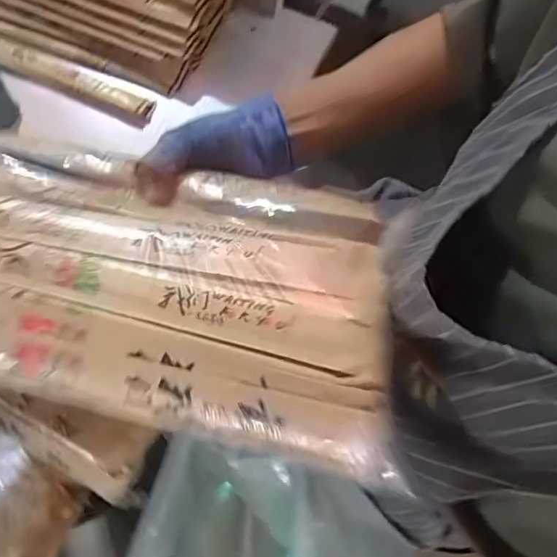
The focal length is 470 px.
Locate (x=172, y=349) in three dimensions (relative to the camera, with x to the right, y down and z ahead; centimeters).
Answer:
(-5.2, 3.4, 22.2)

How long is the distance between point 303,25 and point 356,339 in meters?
0.542

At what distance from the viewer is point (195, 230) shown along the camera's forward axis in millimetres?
247

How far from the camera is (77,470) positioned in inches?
14.46

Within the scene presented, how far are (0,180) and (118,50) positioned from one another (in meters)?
0.383

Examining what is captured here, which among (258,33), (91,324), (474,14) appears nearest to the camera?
(91,324)

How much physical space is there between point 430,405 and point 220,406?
6.09 inches

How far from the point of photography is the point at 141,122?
1.794ft

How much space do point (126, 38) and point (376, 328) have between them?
498 millimetres

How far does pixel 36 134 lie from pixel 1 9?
0.186m

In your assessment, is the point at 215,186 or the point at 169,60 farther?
the point at 169,60

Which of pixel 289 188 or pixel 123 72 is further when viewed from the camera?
pixel 123 72

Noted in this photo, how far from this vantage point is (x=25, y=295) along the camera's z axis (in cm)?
21.4

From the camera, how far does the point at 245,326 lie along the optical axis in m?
0.227

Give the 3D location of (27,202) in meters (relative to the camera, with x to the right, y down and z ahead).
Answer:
(-0.137, -0.042, 0.238)

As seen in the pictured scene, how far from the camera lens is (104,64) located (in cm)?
56.0

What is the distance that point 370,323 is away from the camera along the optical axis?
0.772 feet

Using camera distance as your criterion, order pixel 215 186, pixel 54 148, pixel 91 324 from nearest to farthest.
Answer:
pixel 91 324
pixel 215 186
pixel 54 148

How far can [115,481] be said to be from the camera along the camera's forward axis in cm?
36.5

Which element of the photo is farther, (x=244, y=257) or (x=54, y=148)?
(x=54, y=148)

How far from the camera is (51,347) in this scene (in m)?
0.216

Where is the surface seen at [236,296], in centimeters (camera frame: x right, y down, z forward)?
(-2.2, 0.9, 23.1)

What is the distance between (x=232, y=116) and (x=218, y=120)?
1.1cm
